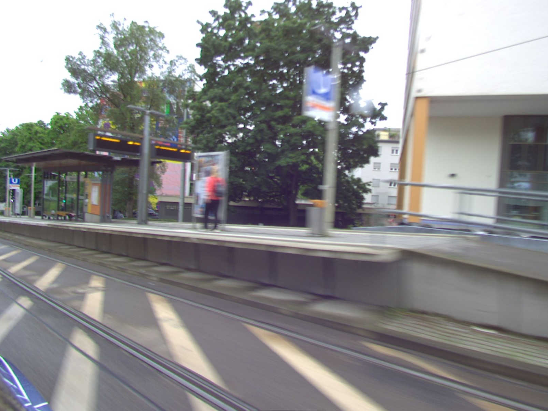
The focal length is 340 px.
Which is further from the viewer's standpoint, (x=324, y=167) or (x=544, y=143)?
(x=324, y=167)

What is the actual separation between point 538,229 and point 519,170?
3.97 metres

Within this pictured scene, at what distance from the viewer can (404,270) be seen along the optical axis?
4.78 m

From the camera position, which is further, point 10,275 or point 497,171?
point 497,171

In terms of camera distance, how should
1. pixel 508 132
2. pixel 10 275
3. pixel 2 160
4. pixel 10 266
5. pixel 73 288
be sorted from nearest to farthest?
pixel 73 288 → pixel 10 275 → pixel 10 266 → pixel 508 132 → pixel 2 160

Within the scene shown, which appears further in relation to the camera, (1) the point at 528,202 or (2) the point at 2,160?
(2) the point at 2,160

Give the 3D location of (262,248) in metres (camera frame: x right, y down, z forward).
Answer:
(-0.31, 1.14, 9.29)

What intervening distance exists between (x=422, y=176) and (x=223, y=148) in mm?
13079

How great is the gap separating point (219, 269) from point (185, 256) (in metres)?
0.99

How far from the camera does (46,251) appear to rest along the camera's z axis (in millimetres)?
15995

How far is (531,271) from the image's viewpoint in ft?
17.9

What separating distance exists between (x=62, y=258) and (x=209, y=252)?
9.54m

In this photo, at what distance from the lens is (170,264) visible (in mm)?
8500

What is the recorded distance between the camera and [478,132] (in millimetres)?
16044

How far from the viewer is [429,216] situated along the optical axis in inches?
658

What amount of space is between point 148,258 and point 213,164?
15.3 metres

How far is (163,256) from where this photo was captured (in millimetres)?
7536

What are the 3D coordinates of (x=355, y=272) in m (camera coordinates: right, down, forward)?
(1.13, 0.90, 4.70)

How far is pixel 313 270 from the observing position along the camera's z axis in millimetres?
4986

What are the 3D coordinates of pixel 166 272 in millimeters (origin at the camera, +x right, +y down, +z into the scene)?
(-2691, 1618, 8645)

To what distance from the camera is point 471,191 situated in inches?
635

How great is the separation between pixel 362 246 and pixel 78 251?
10.5 m

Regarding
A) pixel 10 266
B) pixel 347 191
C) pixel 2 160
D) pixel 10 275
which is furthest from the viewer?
pixel 2 160
